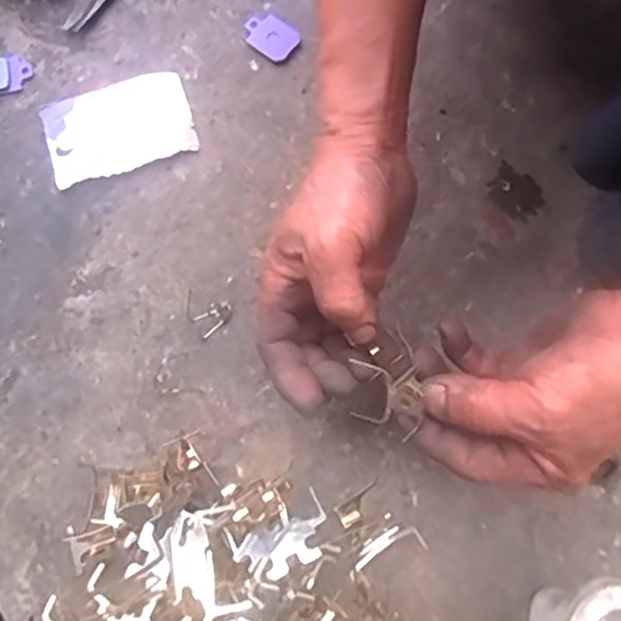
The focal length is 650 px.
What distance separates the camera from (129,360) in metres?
0.434

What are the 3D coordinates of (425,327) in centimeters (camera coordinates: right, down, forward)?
(7.7, 0.9, 44.6)

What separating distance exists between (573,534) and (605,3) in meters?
0.414

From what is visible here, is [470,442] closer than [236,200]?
Yes

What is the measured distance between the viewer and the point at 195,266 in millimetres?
449

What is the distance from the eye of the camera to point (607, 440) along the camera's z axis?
0.304 m

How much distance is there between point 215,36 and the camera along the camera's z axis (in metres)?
0.492

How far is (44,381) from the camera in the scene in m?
0.430

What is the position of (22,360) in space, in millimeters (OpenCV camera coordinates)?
(-190, 31, 433)

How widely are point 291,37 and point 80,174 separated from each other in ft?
0.637

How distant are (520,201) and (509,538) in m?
0.220

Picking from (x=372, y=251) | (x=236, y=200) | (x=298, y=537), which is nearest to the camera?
(x=372, y=251)

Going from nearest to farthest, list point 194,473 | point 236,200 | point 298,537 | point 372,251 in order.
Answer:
point 372,251 < point 298,537 < point 194,473 < point 236,200

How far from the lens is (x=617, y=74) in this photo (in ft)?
1.681

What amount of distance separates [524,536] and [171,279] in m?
0.273

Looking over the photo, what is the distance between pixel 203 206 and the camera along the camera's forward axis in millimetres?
459

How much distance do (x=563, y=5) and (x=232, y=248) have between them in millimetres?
351

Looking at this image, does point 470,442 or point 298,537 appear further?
point 298,537

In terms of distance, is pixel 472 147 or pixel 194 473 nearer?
pixel 194 473

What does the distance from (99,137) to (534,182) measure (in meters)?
0.322

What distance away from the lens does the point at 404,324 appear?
0.446 metres

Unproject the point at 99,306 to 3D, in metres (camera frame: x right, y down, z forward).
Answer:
(-0.143, -0.005, 0.441)

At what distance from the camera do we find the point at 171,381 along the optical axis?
42.7 cm
